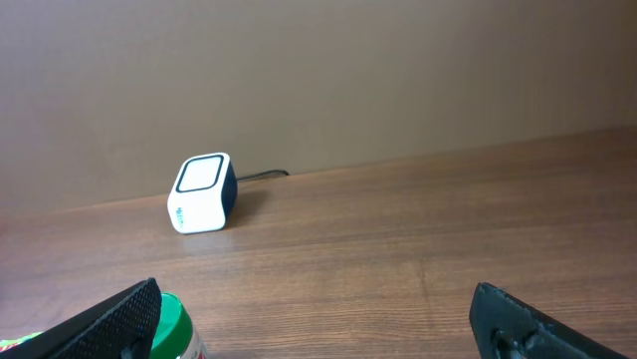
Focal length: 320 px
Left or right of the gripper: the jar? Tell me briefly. Going by the photo, left.
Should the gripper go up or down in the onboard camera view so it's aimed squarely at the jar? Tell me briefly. In the picture, down.
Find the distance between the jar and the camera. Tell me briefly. About 22.7cm.
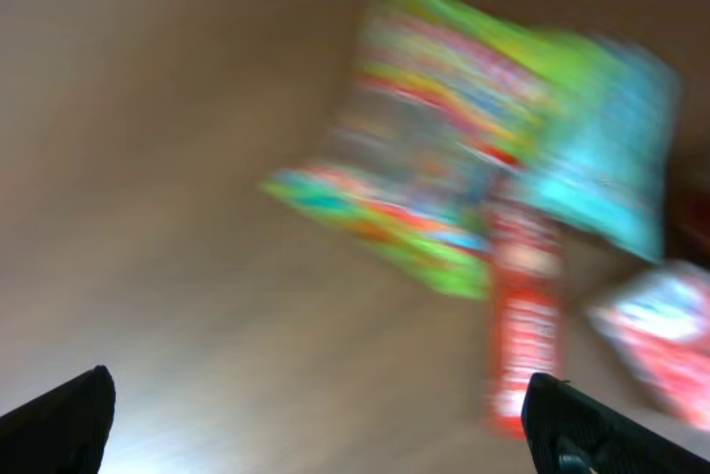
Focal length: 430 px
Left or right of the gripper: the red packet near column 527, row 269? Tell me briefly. Going by the photo, right.
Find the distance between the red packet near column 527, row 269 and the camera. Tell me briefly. About 25.0cm.
